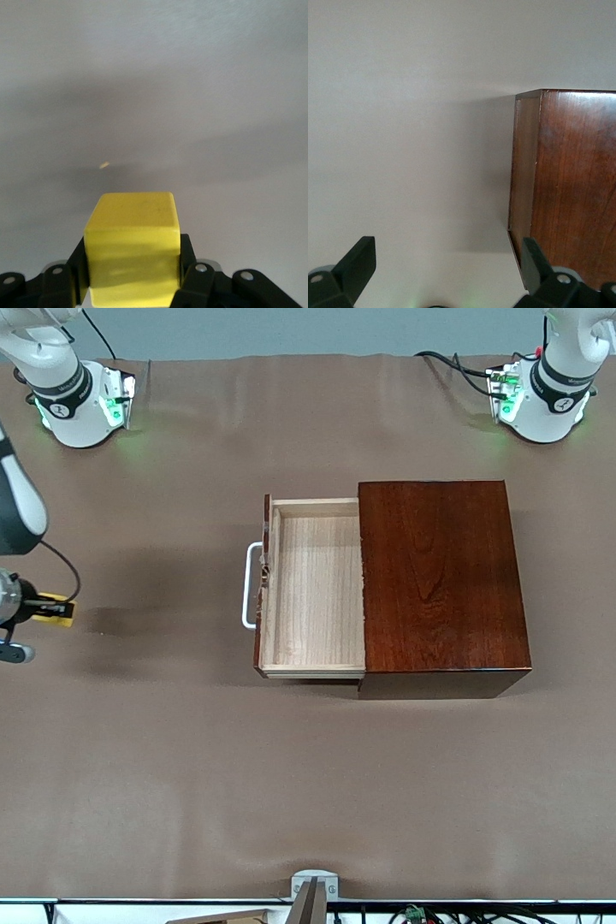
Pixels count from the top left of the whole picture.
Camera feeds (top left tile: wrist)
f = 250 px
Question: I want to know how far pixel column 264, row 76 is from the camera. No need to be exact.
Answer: Roughly 24 cm.

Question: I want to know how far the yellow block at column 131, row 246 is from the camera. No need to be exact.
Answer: Roughly 12 cm.

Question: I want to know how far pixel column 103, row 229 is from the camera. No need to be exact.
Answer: Roughly 12 cm.

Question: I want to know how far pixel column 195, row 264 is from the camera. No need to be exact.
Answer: Roughly 12 cm.

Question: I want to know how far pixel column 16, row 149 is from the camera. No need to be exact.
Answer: Roughly 26 cm.

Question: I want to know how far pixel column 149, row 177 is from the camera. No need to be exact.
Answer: Roughly 27 cm.

